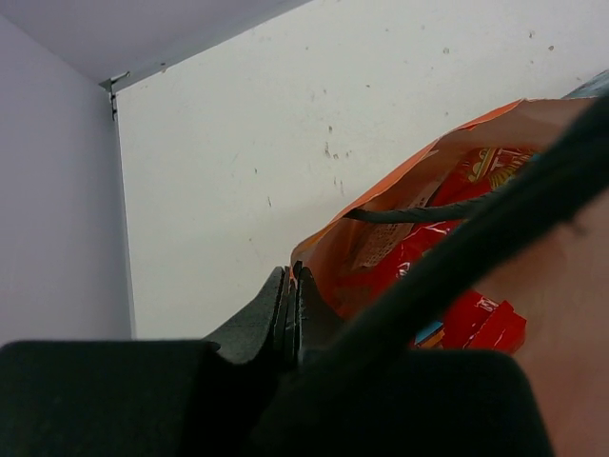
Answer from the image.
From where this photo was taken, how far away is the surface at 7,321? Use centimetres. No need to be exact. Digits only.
37
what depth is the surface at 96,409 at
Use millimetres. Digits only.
34
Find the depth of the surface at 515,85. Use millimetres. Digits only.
402
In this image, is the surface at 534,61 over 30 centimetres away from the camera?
Yes.
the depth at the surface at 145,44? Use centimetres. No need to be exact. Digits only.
56
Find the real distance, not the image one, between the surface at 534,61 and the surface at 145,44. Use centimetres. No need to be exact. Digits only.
53
